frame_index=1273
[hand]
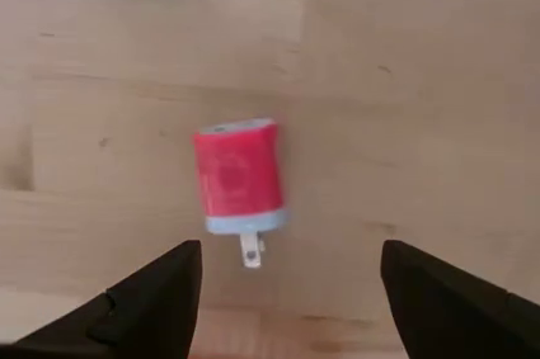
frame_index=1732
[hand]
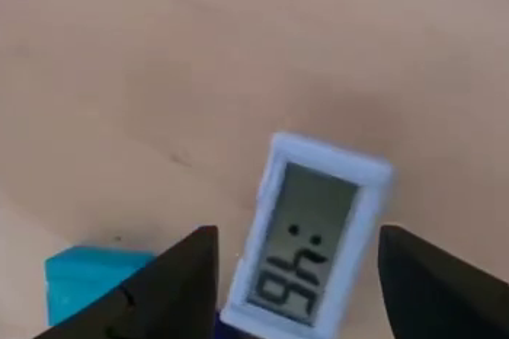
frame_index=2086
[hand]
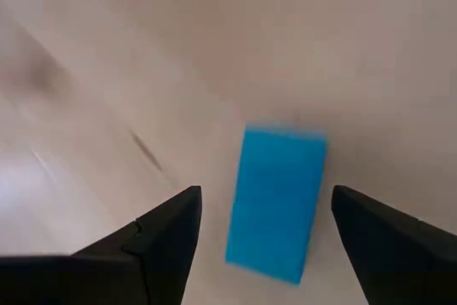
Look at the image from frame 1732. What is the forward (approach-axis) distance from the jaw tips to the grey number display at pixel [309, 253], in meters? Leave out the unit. 0.028
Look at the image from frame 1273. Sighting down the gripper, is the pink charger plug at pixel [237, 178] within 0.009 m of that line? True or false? False
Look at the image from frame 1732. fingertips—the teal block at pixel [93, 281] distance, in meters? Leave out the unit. 0.084
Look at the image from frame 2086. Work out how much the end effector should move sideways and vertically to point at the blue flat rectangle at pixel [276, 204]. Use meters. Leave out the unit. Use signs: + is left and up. [-0.003, -0.007]
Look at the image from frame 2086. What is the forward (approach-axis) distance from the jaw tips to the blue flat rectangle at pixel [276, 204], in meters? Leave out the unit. 0.006
